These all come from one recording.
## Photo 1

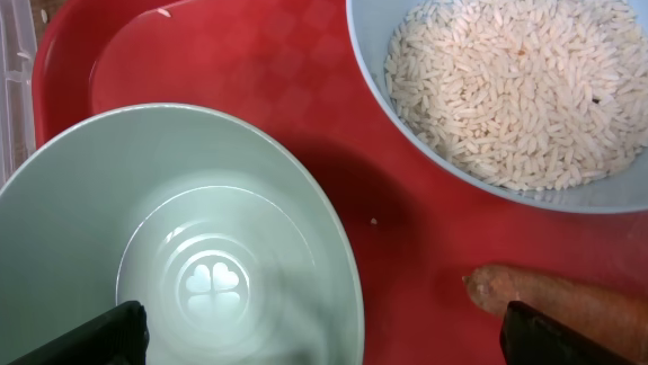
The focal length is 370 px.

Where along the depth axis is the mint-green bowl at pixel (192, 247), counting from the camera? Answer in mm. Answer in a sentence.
The z-distance from the camera to the mint-green bowl at pixel (192, 247) is 145 millimeters.

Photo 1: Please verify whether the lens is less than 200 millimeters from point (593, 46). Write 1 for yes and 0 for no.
1

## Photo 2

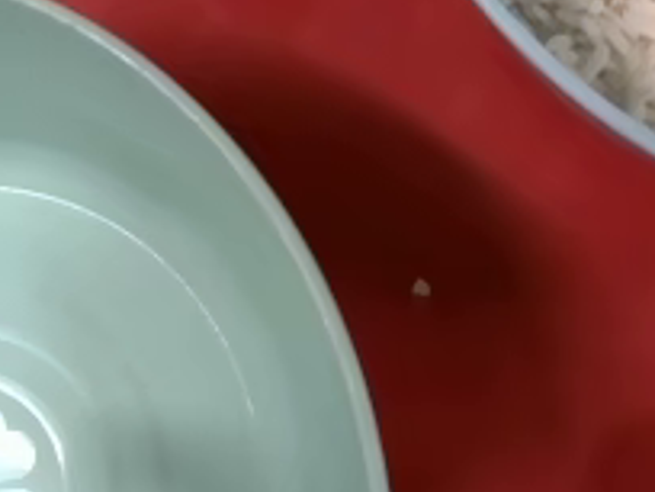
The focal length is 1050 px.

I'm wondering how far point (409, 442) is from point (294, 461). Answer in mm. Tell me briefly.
The distance separating point (294, 461) and point (409, 442) is roughly 18 millimeters.

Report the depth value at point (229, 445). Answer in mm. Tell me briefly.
The range from the camera to point (229, 445) is 138 millimeters.

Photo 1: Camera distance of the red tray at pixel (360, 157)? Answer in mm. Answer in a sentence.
The camera is separated from the red tray at pixel (360, 157) by 144 millimeters.

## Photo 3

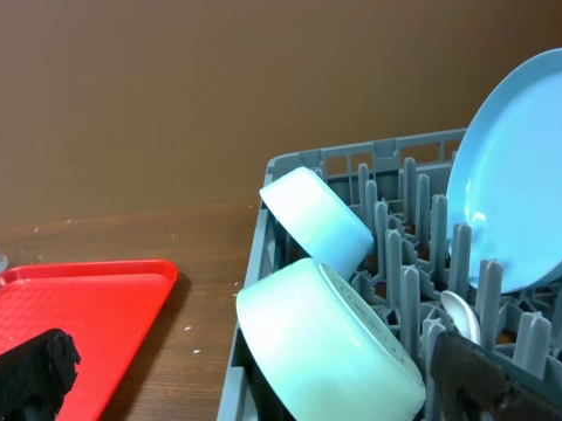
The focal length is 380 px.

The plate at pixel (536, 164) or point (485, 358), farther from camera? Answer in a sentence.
When the plate at pixel (536, 164) and point (485, 358) are compared by camera distance, the farther is the plate at pixel (536, 164).

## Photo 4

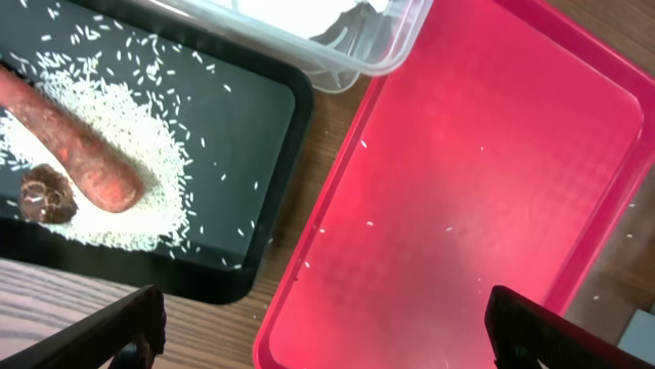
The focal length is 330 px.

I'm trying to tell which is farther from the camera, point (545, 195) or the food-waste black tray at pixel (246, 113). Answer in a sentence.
Of the pair point (545, 195) and the food-waste black tray at pixel (246, 113), the one farther out is point (545, 195).

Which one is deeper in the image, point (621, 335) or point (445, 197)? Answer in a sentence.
Of point (445, 197) and point (621, 335), the more remote from the camera is point (621, 335).

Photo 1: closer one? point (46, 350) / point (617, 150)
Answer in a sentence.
For point (46, 350) versus point (617, 150), closer to the camera is point (46, 350).

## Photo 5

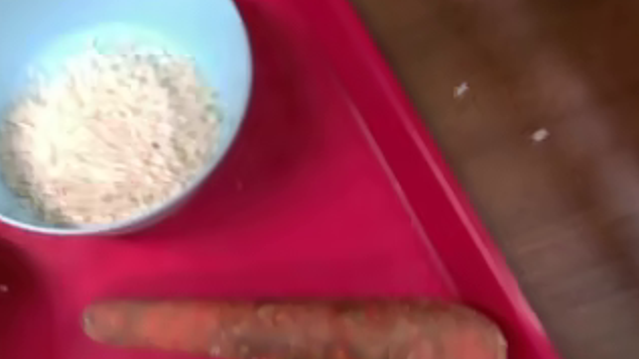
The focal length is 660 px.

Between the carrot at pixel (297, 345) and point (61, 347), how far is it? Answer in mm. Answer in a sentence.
Taking depth into account, point (61, 347) and the carrot at pixel (297, 345) are 92 millimeters apart.

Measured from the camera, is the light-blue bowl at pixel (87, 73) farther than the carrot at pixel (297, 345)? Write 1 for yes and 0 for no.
1

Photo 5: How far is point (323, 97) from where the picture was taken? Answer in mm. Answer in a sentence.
The estimated depth of point (323, 97) from the camera is 282 millimeters.

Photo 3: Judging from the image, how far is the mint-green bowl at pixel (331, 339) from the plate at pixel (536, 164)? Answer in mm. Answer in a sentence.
The vector from the mint-green bowl at pixel (331, 339) to the plate at pixel (536, 164) has a length of 256 millimeters.

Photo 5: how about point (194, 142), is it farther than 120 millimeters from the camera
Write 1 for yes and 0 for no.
1

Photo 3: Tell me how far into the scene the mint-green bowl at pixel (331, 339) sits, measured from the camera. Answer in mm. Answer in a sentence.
The image puts the mint-green bowl at pixel (331, 339) at a depth of 166 millimeters.

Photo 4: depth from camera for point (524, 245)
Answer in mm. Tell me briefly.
Point (524, 245) appears at a camera distance of 342 millimeters.

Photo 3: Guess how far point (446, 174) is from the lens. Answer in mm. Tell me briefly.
Point (446, 174) sits 479 millimeters from the camera.

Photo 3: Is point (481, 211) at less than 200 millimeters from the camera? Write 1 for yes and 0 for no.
0

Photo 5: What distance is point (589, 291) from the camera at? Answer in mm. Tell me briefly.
The distance between the lens and point (589, 291) is 266 millimeters.

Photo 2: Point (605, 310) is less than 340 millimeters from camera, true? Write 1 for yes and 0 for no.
1

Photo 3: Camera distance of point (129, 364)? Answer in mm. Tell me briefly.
Point (129, 364) appears at a camera distance of 341 millimeters.

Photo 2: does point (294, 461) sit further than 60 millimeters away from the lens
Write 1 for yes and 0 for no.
1

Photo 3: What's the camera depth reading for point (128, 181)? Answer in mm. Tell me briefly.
The camera sees point (128, 181) at a depth of 644 millimeters.

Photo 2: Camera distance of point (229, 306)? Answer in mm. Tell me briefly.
The z-distance from the camera to point (229, 306) is 132 millimeters.

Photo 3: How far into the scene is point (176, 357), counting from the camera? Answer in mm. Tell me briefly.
In camera coordinates, point (176, 357) has a depth of 349 millimeters.

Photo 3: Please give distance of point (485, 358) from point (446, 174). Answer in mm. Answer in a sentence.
Measured in 3D, the distance from point (485, 358) to point (446, 174) is 437 millimeters.

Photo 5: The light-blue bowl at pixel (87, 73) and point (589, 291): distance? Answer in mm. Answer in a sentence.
The 3D distance between the light-blue bowl at pixel (87, 73) and point (589, 291) comes to 215 millimeters.

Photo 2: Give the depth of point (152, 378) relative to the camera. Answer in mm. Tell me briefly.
The camera is separated from point (152, 378) by 140 millimeters.

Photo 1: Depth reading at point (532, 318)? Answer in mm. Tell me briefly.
Point (532, 318) sits 81 millimeters from the camera.

